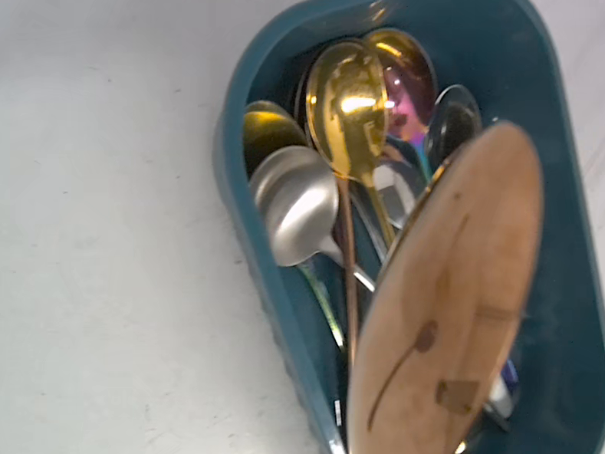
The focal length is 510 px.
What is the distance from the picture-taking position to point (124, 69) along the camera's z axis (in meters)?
0.21

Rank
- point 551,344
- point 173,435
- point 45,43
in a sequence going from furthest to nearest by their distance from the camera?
point 551,344, point 173,435, point 45,43

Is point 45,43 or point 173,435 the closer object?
point 45,43

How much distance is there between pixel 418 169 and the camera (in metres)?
0.24

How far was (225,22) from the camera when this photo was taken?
0.748ft

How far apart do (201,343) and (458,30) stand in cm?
17.1

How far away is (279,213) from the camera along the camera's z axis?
0.21 metres

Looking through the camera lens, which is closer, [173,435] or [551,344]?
[173,435]

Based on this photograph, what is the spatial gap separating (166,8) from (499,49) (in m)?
0.14

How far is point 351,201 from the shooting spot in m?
0.24

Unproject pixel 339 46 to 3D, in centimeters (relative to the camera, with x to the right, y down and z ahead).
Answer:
(1.7, -6.7, 21.4)

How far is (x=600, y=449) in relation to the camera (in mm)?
248

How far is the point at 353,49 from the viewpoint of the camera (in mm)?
215

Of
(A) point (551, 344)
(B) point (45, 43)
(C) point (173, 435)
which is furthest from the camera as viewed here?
(A) point (551, 344)

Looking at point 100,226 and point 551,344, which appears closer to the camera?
point 100,226

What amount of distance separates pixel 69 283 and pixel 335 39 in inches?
5.35

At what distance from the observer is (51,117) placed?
205 mm

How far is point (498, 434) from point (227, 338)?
0.567 ft

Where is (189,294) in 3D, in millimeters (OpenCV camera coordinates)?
(-45, 27, 226)

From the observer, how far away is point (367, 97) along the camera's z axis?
217 mm

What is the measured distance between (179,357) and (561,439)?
207 mm

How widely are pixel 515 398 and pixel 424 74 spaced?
0.607ft

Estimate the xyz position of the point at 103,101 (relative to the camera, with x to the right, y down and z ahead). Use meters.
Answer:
(-0.072, -0.043, 0.211)
